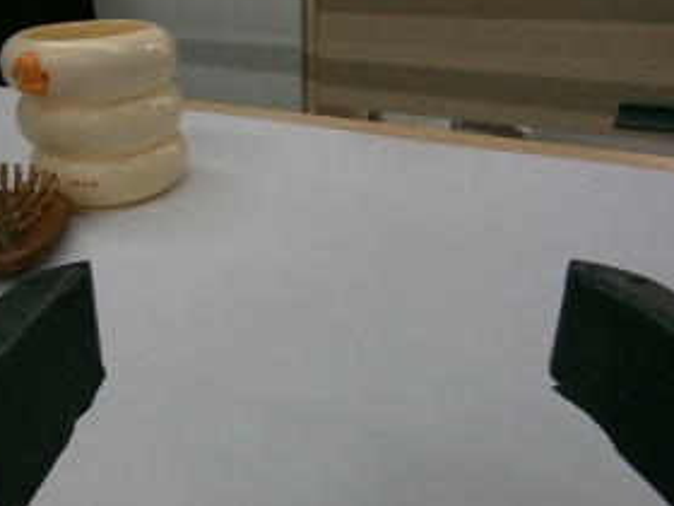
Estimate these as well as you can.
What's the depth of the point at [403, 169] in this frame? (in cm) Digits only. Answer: 37.7
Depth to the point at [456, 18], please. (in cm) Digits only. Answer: 131.7
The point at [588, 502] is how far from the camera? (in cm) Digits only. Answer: 16.3
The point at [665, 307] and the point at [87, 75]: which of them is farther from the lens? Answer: point at [87, 75]
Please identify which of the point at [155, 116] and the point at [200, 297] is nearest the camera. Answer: point at [200, 297]
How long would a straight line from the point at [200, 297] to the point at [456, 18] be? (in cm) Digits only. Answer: 128.2
